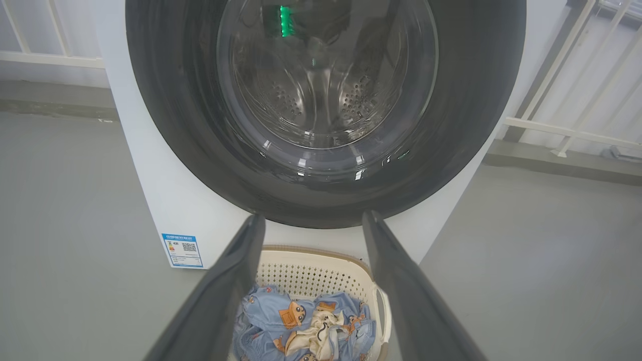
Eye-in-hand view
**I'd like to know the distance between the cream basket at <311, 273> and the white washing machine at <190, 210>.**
272 mm

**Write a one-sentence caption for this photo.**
A gripper reaches toward a basket of patterned laundry in front of a washing machine.

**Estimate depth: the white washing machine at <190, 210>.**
450 mm

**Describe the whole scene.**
A white machine with a large dark round opening and a metal drum stands on a grey floor. Below it is a cream basket holding crumpled blue and cream fabric with cartoon-like prints. Two grey gripper fingers extend from the bottom of the view, and white railings are visible on both sides.

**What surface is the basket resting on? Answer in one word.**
Floor

